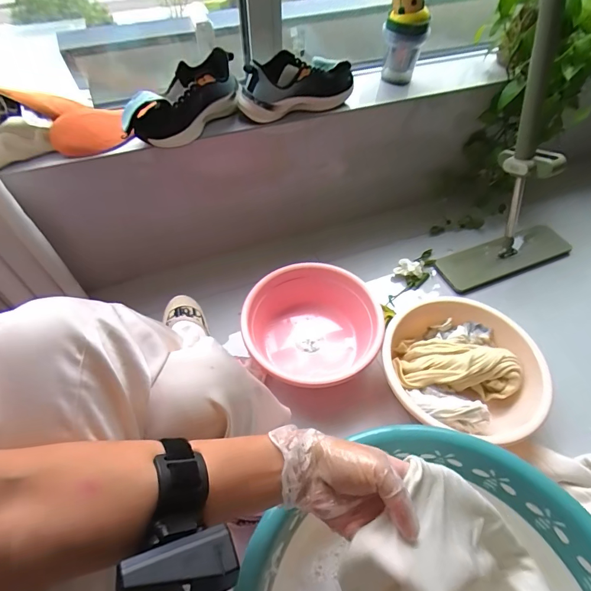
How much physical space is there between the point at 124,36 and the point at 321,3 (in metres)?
0.574

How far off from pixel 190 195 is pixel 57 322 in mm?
982

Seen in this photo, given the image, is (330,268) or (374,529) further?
(330,268)

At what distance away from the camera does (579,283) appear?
1.051 metres

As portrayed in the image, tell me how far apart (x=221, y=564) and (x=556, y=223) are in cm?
142.0

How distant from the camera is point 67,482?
23.3 centimetres

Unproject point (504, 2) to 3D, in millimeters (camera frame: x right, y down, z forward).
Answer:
(530, -743, 957)

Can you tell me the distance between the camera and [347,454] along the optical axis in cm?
30.9

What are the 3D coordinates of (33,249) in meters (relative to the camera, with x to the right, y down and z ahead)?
(-0.534, -0.095, 0.770)

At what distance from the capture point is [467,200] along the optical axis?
1.179 m

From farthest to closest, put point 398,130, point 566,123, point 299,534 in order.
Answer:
1. point 398,130
2. point 566,123
3. point 299,534

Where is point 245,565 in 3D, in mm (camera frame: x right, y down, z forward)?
(-45, 243, 338)

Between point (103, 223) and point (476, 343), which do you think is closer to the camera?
point (476, 343)

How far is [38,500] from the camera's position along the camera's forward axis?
0.726 feet

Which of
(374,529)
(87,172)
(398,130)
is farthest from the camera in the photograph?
(398,130)

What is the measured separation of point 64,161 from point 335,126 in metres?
0.801

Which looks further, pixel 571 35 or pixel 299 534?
pixel 571 35

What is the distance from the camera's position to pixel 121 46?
1005 millimetres

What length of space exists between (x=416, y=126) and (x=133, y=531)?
1.265 m

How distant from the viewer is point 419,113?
1.171 m

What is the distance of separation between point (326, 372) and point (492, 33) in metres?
0.997

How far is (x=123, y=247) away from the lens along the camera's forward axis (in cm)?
113.4

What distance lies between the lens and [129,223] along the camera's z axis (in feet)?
3.461
